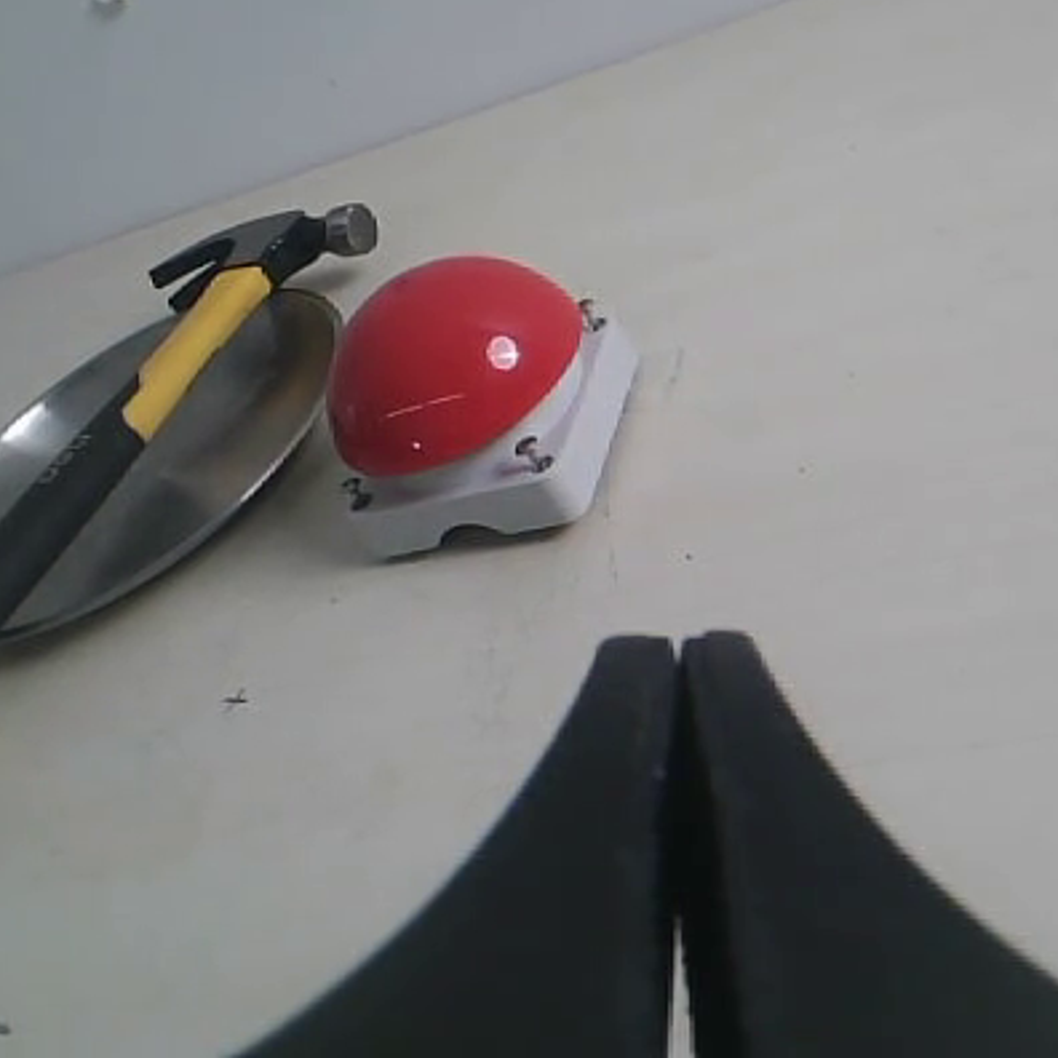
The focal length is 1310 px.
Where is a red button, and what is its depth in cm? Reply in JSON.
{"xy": [463, 343], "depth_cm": 41.1}
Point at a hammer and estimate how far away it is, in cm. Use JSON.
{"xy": [244, 263], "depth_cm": 57.8}
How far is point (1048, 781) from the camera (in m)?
0.287
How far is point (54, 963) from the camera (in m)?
0.374
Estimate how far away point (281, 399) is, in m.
0.571
